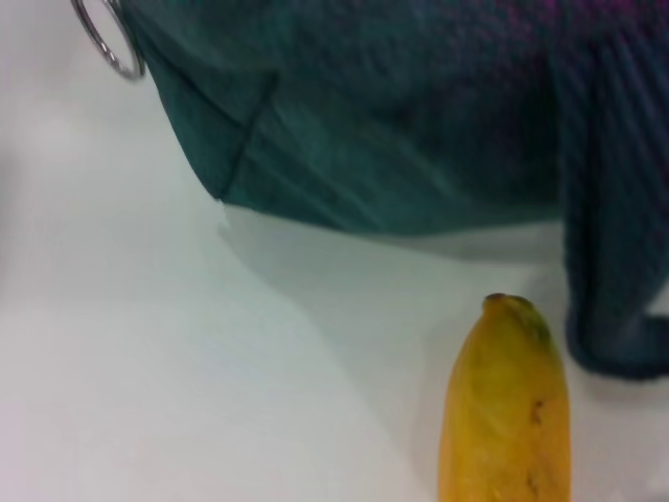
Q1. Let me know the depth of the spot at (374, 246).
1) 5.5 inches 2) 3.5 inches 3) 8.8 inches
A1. 3

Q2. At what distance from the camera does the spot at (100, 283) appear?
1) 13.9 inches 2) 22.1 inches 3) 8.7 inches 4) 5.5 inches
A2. 3

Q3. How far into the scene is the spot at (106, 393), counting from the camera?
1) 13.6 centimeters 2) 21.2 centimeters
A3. 2

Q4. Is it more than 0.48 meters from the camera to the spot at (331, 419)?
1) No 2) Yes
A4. 1

